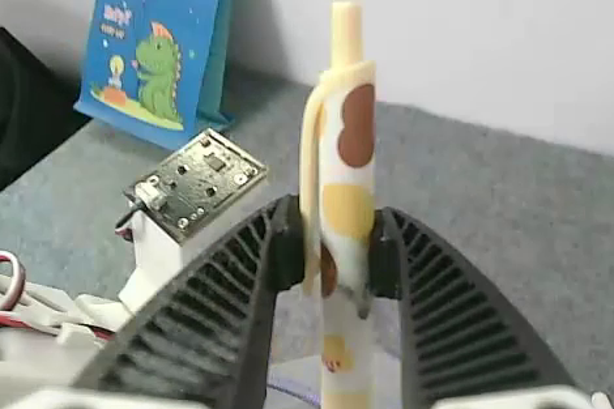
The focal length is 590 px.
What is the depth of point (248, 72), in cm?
77.0
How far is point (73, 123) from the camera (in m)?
0.962
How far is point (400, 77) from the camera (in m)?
0.641
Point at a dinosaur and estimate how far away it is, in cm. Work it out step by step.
Position in the image: (158, 51)
Endpoints: (157, 22), (159, 116)
Size in the image = √((159 - 157)² + (116 - 22)²) = 94 px
Physical size ≈ 10.6 cm
Depth = focal length × physical size / size in the image = 590 × 10.6 / 94 = 66.5 cm
